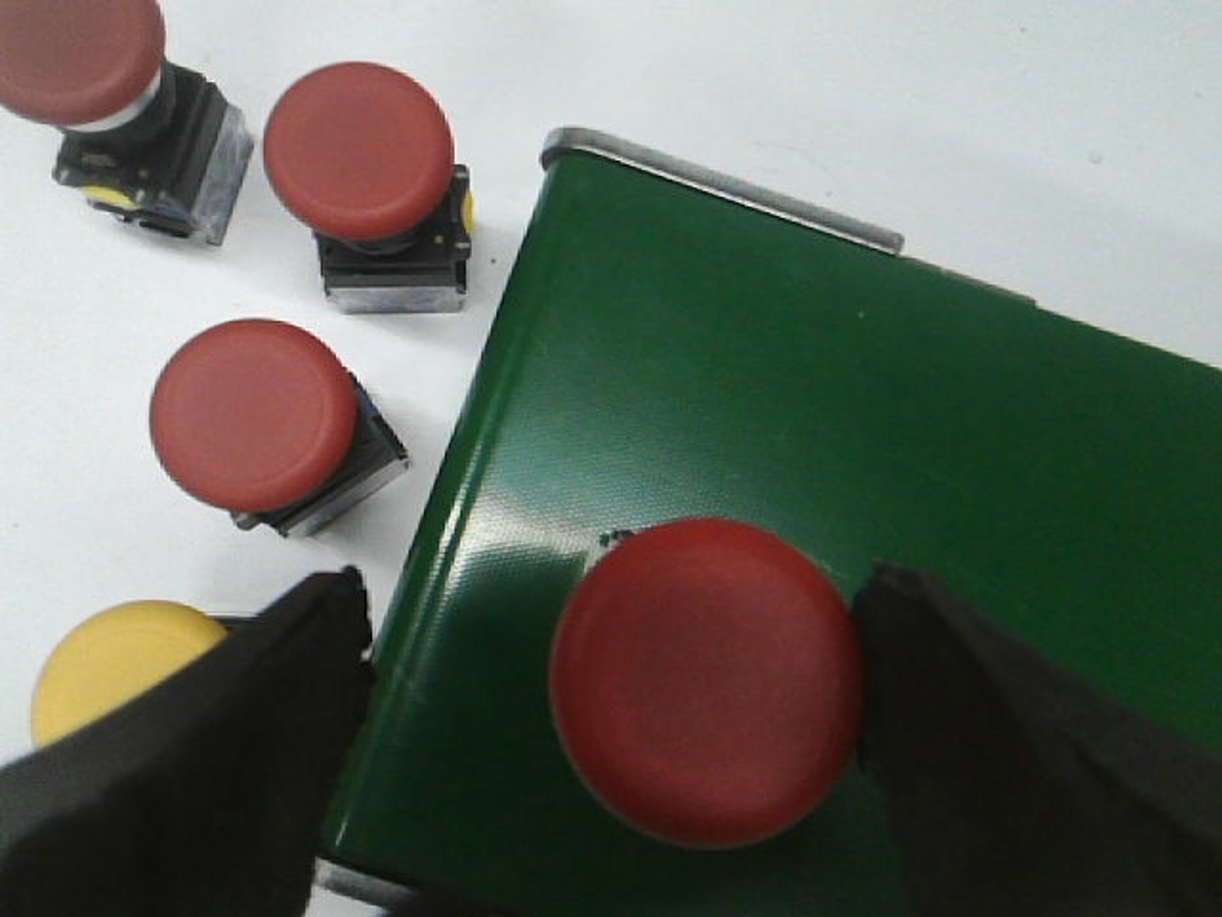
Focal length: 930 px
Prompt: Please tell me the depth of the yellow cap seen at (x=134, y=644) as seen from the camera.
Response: 172 mm

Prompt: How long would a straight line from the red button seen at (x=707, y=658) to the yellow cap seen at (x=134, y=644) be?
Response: 115 mm

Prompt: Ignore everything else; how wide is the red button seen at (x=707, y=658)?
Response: 38 mm

